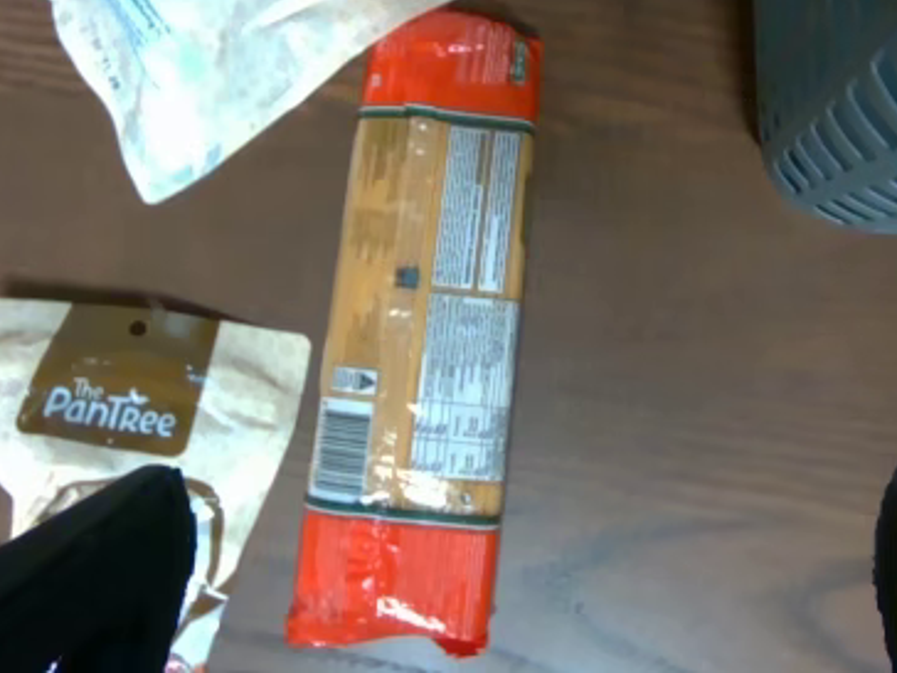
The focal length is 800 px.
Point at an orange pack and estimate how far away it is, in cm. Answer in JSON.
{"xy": [397, 553], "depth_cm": 34.3}
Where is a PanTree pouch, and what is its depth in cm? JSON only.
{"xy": [97, 390], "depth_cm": 34.9}
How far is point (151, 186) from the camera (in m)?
0.40
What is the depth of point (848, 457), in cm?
37.7
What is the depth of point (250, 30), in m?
0.38
